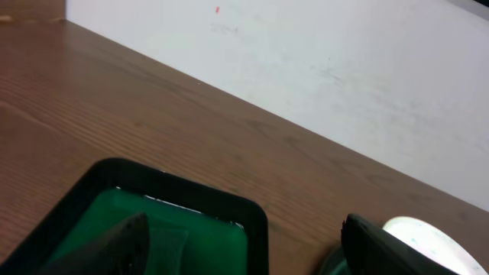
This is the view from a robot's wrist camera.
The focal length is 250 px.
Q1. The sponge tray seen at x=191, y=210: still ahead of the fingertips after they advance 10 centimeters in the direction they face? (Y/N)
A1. Y

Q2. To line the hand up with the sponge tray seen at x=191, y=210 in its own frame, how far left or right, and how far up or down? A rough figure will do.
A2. 6 centimeters left and 13 centimeters down

